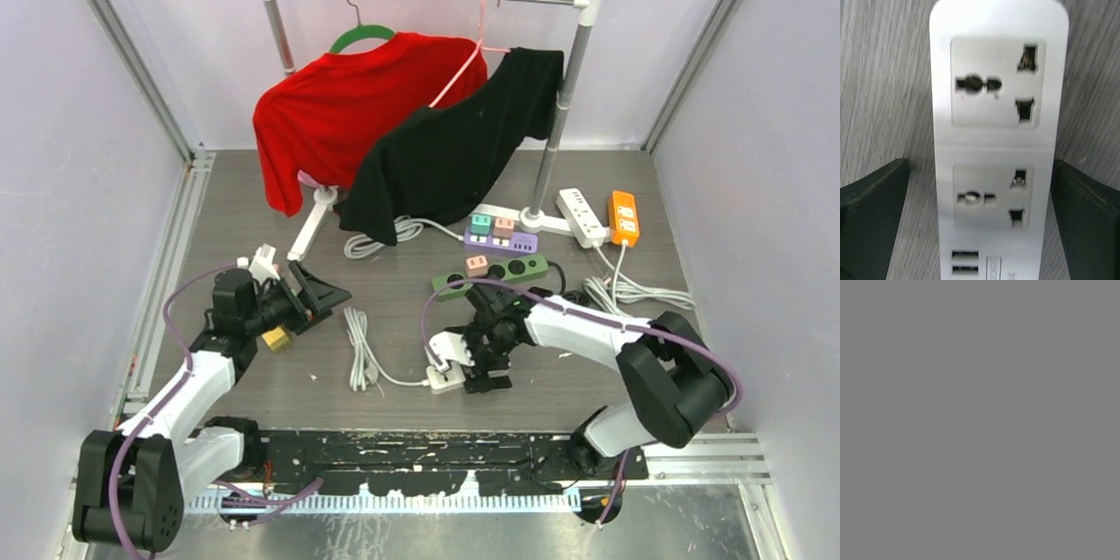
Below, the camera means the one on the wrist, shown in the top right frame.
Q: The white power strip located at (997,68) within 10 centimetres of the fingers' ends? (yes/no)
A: yes
